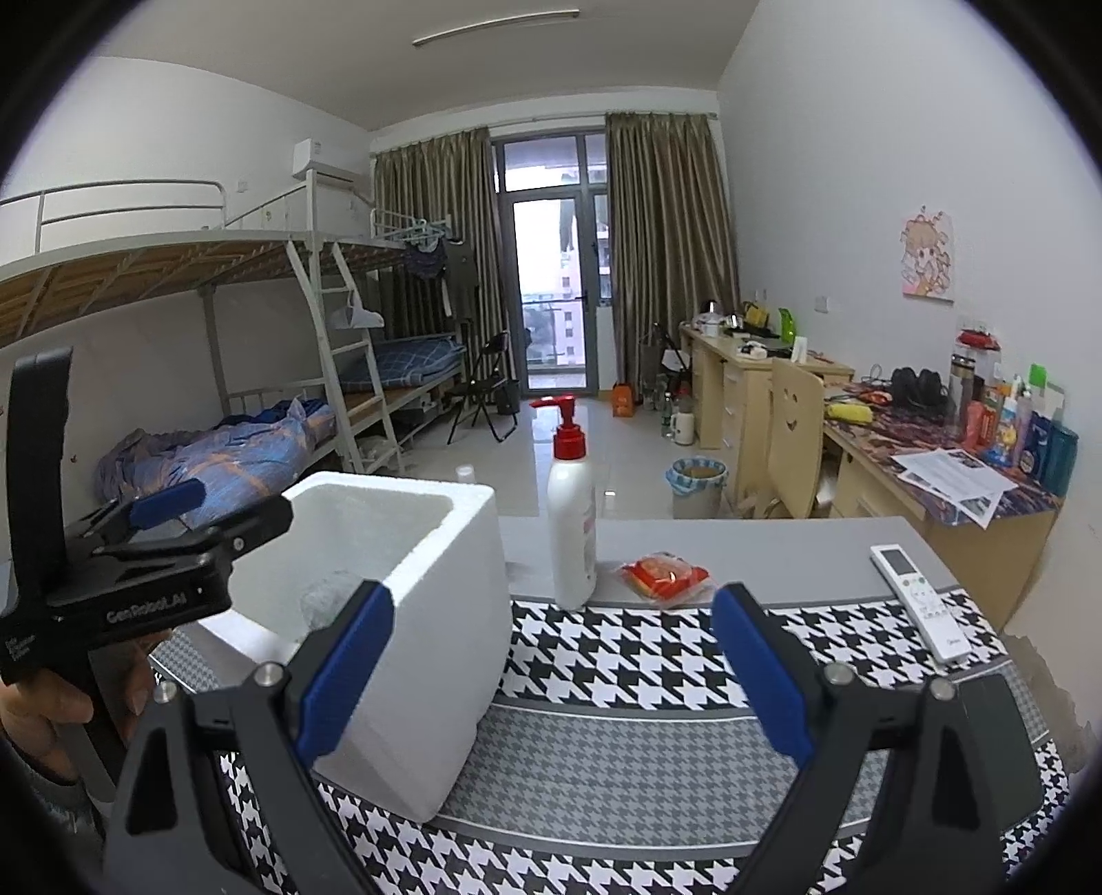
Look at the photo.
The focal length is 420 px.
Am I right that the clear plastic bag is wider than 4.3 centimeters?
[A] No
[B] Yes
B
